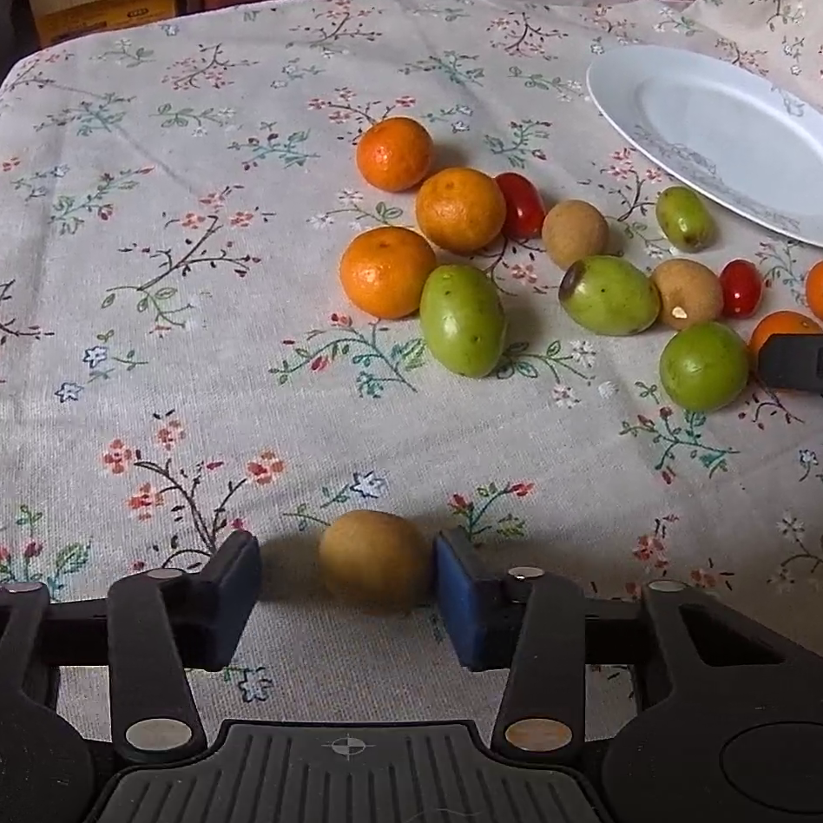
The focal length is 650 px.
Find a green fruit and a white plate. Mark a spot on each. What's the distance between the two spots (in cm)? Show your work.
Green fruit: at (462, 312), depth ≈ 19.8 cm
White plate: at (741, 140), depth ≈ 31.9 cm
Offset across the image ≈ 23.8 cm
Depth offset = 31.9 − 19.8 = 12.1 cm
Total distance = √(offset across the image² + depth offset²) = √(23.8² + 12.1²) = 26.7 cm
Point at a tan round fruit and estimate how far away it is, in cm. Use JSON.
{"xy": [375, 559], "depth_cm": 14.5}
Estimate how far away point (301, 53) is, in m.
0.349
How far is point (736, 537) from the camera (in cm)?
17.4
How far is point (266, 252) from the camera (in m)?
0.248
